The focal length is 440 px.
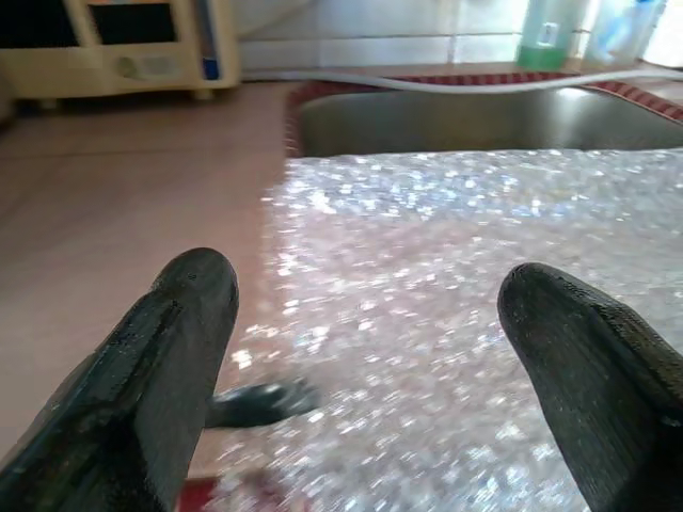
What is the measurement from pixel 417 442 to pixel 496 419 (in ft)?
0.088

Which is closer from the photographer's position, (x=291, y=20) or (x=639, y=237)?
(x=639, y=237)

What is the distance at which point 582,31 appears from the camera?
56.8cm

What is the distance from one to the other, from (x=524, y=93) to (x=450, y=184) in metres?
0.403

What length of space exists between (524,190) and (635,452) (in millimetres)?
194

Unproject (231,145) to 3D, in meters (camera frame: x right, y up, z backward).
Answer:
(-0.100, 0.100, -0.383)

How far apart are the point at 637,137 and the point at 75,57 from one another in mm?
627

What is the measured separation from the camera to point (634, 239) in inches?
8.43

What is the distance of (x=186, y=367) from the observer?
7.1cm

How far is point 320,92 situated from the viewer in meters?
0.525

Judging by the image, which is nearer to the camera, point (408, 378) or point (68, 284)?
point (408, 378)

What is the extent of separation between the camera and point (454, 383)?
150 mm

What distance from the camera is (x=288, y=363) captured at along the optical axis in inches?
6.47

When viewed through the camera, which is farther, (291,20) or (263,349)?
(291,20)

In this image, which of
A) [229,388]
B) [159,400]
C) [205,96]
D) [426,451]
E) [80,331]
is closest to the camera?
[159,400]

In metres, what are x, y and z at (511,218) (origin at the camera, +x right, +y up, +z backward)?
(0.088, 0.021, -0.224)

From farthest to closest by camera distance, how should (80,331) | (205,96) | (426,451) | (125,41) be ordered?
(205,96)
(125,41)
(80,331)
(426,451)

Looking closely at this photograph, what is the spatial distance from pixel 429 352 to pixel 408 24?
0.559 meters

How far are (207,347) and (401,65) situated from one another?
619 mm

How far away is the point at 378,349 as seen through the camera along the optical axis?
0.540 ft

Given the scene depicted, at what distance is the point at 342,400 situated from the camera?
150 mm

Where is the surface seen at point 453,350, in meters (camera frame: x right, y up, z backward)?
(0.041, -0.035, -0.161)

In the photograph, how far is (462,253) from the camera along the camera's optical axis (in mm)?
207
